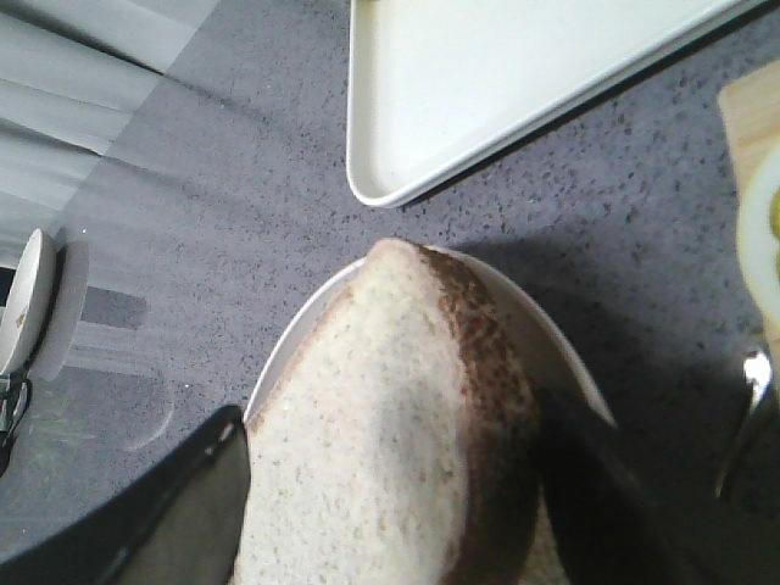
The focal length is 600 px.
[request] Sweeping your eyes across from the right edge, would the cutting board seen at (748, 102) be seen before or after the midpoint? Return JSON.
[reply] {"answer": "before"}
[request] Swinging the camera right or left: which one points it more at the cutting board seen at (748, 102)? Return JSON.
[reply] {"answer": "right"}
